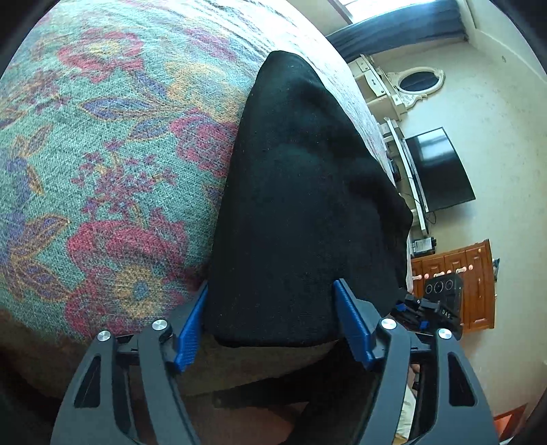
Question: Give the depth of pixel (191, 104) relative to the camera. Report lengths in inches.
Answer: 4.6 inches

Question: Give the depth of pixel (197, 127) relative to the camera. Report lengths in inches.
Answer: 4.6 inches

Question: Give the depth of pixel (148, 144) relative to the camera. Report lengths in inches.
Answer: 3.6 inches

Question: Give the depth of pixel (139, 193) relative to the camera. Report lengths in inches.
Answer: 3.3 inches

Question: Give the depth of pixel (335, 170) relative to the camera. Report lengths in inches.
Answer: 6.0 inches

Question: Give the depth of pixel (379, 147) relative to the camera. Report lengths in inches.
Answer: 27.6 inches

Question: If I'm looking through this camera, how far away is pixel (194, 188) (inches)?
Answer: 4.3 inches

